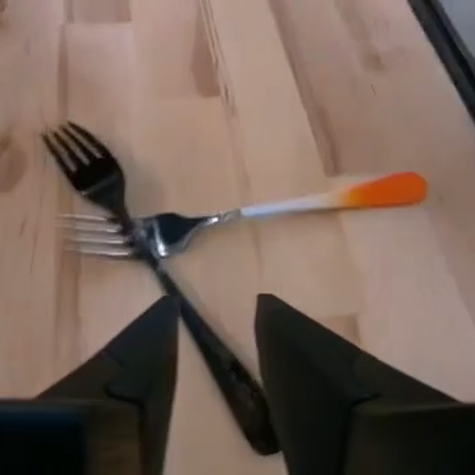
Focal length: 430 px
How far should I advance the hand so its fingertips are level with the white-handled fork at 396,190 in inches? 4.3
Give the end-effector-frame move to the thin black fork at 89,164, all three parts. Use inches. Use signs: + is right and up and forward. -2.2, 0.8, 4.3
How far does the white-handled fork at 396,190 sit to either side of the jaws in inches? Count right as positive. 3.7
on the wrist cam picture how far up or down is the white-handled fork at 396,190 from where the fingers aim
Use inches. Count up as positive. 0.3
